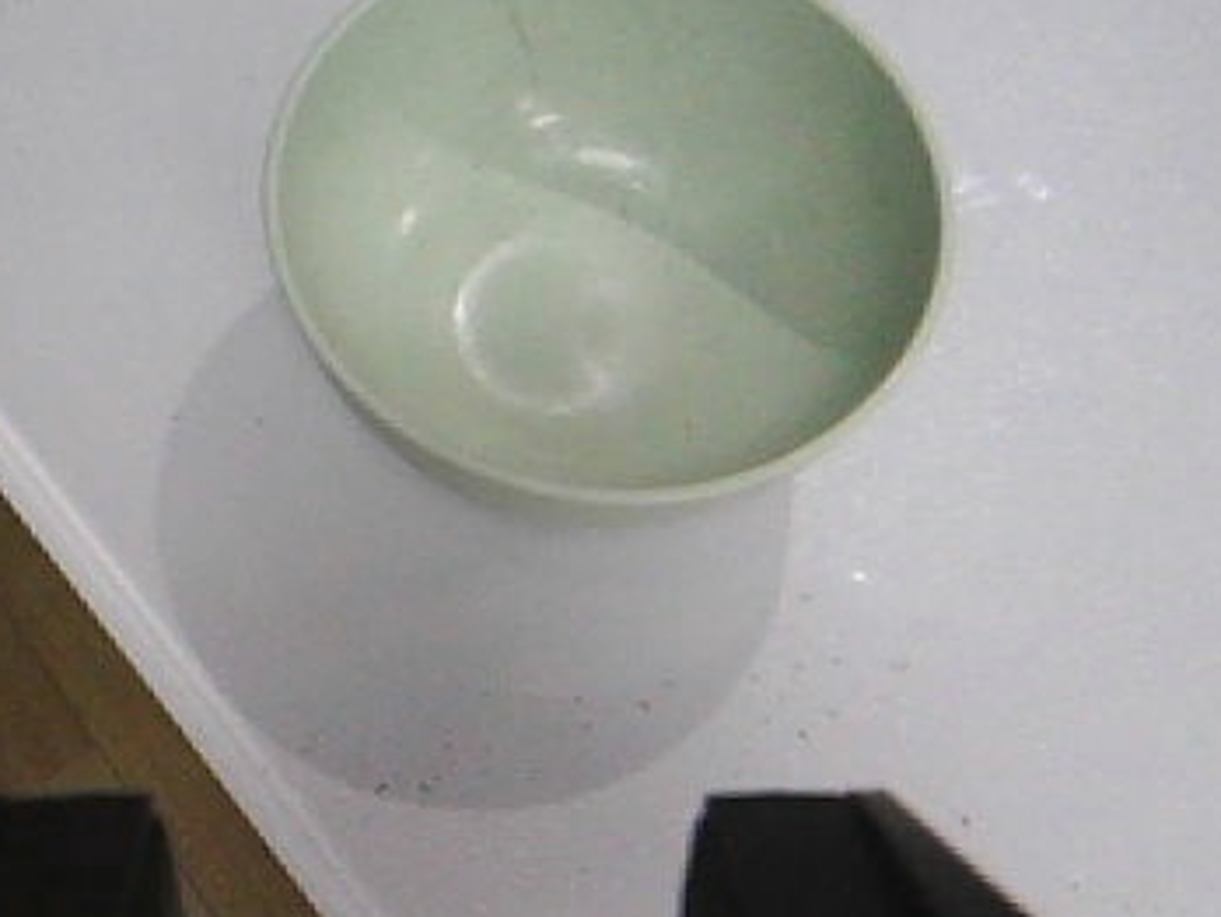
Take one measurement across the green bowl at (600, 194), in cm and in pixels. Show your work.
True size ≈ 12.9 cm
Opposite edges: (271, 217), (939, 217)
Apparent size = 939 - 271 = 668 px
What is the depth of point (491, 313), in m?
0.378
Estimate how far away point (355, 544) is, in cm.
36.7
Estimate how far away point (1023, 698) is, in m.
0.357
